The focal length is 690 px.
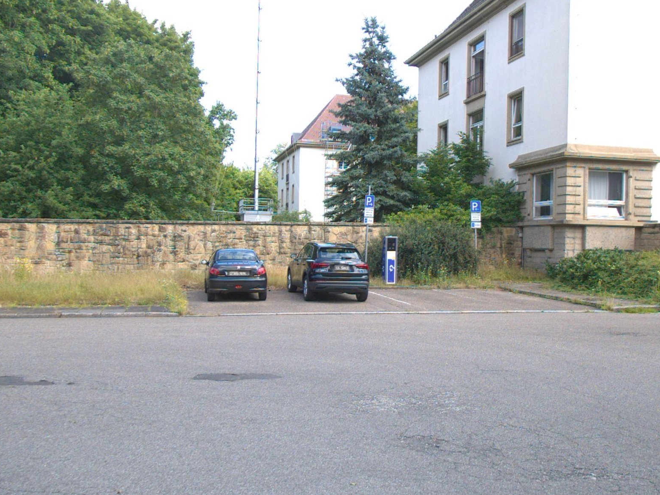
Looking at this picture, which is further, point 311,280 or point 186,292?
point 186,292

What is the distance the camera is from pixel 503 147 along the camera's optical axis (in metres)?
31.2

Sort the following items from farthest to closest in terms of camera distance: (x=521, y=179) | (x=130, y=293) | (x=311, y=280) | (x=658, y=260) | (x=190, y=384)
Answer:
(x=521, y=179) > (x=658, y=260) > (x=311, y=280) > (x=130, y=293) > (x=190, y=384)

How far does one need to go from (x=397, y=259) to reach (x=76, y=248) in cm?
1159

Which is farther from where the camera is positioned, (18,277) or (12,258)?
(12,258)

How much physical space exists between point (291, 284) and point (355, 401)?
616 inches

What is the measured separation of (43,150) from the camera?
3632 cm

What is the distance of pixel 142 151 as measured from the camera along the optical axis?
35.2 m

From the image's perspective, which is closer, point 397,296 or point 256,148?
point 397,296

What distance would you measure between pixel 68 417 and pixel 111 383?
1466 millimetres

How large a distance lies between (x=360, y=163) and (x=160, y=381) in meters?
23.6

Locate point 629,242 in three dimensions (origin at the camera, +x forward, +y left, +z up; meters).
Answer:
(26.41, -11.70, 0.19)

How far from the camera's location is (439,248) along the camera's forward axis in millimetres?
25433

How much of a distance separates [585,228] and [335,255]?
12059 millimetres

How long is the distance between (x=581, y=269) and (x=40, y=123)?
25772mm

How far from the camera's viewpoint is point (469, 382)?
24.3ft

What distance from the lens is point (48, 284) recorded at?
742 inches

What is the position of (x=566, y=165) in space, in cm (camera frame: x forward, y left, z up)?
(2607, -910, 300)

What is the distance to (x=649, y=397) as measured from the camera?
6.87m

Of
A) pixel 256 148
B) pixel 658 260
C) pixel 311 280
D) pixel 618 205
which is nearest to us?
pixel 311 280

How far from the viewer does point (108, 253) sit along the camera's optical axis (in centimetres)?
2537

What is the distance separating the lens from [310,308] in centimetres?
1731

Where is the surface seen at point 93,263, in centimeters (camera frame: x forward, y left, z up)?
(2527, 856, -54)
